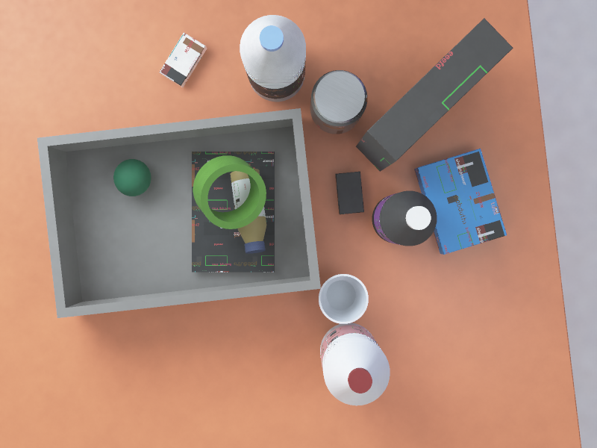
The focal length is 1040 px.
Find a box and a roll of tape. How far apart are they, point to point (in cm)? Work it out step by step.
Box: at (183, 60), depth ≈ 158.4 cm
Roll of tape: at (243, 210), depth ≈ 151.8 cm
Offset in the image plane ≈ 24.9 cm
Depth offset = 158.4 - 151.8 = 6.6 cm
Distance = √(offset in the image plane² + depth offset²) = √(24.9² + 6.6²) = 25.8 cm
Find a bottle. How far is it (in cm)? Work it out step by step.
Pixel: (354, 364)
Opposite edges: (322, 369), (386, 358)
Size in the image = √((386 - 322)² + (369 - 358)²) = 65 px
Real size ≈ 8.5 cm
Depth = focal length × real size / size in the image = 1040 × 8.5 / 65 = 136.0 cm
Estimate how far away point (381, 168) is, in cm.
155.1
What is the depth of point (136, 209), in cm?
160.7
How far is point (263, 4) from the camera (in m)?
1.610
